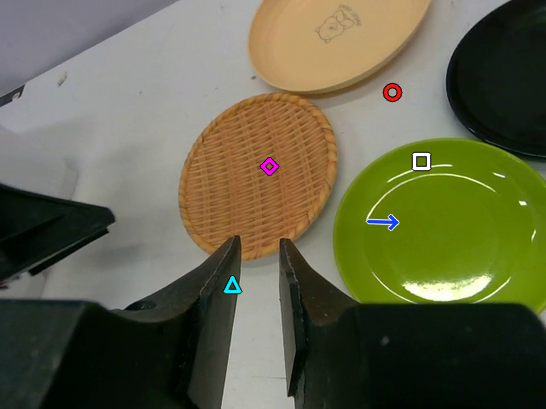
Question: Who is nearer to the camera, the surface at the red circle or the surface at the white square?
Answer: It's the surface at the white square.

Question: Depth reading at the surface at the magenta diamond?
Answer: Close to 331 mm.

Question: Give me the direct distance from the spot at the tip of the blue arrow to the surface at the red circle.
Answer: Estimated: 127 mm.

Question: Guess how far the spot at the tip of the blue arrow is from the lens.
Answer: Looks like 263 mm.

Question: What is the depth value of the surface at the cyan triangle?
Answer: That's 131 mm.

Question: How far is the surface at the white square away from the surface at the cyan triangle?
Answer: Approximately 201 mm.

